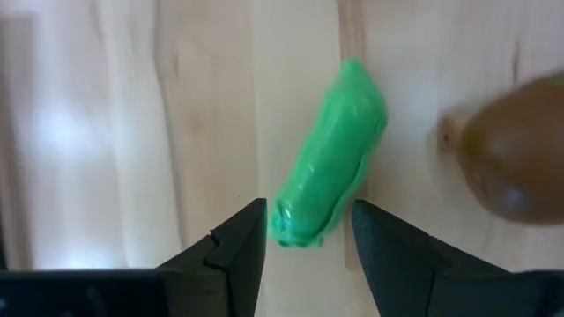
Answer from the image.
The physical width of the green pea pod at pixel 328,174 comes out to 2.8 centimeters.
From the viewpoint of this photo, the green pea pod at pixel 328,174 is 11.3 centimeters away.
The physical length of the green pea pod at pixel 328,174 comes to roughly 7.6 centimeters.
